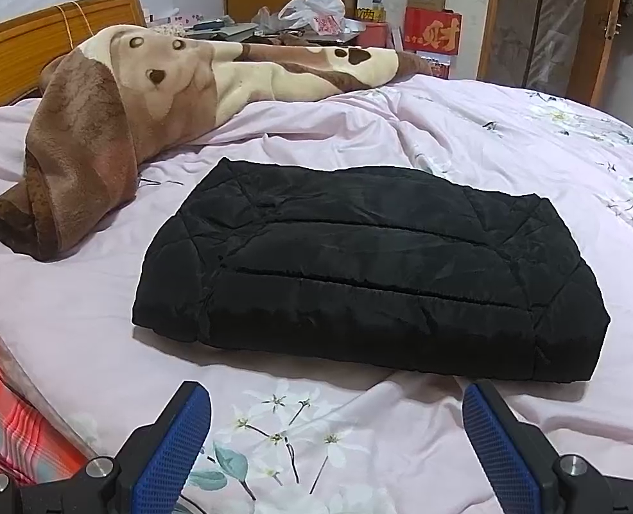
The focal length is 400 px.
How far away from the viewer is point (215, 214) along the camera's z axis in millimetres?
426

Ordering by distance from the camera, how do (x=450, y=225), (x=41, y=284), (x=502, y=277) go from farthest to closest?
(x=41, y=284), (x=450, y=225), (x=502, y=277)

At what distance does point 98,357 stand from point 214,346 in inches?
5.24

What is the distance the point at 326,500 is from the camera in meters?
0.263

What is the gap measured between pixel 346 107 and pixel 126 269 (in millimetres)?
512

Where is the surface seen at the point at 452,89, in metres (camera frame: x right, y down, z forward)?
(0.359, -0.457, 0.960)

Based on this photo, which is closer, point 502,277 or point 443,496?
point 443,496

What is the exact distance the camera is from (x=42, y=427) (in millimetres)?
346

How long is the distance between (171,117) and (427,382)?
0.603 meters

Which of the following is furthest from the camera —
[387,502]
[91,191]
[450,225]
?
[91,191]

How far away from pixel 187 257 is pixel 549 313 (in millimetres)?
357

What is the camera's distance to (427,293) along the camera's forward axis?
1.144 ft

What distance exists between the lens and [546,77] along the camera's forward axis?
232.8cm

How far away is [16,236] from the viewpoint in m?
0.538

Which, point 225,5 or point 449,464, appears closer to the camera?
point 449,464

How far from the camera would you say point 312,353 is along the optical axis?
1.187 ft

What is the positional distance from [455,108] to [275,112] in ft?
1.412

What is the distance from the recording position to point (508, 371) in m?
0.335

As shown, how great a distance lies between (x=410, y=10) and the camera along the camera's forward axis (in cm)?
245.5

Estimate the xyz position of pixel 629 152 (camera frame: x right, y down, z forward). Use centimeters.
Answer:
(75.2, -26.9, 71.8)

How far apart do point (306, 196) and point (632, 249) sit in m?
0.509

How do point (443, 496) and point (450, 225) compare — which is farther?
point (450, 225)

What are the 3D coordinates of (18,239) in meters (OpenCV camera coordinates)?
(-0.512, -0.038, 0.539)
